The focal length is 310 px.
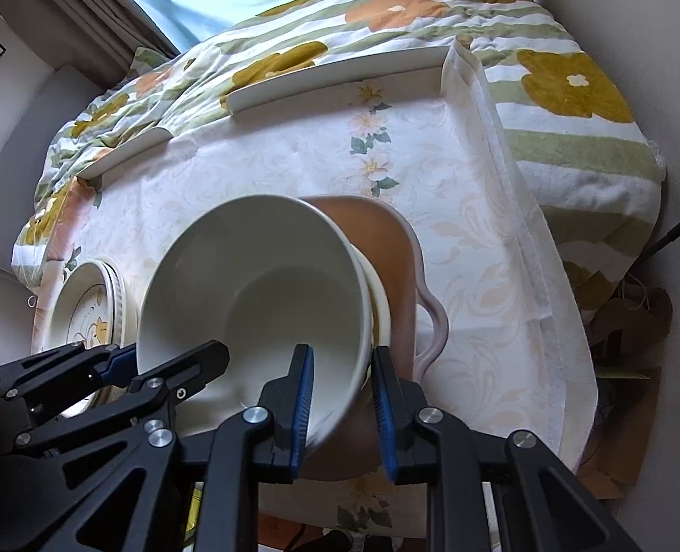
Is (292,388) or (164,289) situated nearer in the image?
(292,388)

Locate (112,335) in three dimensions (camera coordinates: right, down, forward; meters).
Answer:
(-0.194, 0.051, 0.213)

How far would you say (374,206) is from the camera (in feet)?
0.50

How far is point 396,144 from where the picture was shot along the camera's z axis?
24.7 cm

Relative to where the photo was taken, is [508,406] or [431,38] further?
[431,38]

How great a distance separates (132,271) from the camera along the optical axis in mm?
291

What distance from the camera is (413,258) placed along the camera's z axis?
0.13 m

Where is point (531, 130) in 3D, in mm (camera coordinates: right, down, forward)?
(315, -240, 405)

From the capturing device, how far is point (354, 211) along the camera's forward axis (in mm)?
157

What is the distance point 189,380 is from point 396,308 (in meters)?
0.09

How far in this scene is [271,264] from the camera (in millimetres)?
159

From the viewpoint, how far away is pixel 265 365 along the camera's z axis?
0.16 metres

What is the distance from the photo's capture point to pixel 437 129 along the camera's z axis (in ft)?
0.79

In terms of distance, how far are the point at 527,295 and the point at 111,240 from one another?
0.45 m

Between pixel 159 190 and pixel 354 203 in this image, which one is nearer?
pixel 354 203

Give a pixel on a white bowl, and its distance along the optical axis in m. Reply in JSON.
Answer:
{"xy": [256, 276], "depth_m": 0.163}

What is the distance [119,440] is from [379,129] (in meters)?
0.28

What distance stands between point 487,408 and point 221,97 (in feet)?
2.82
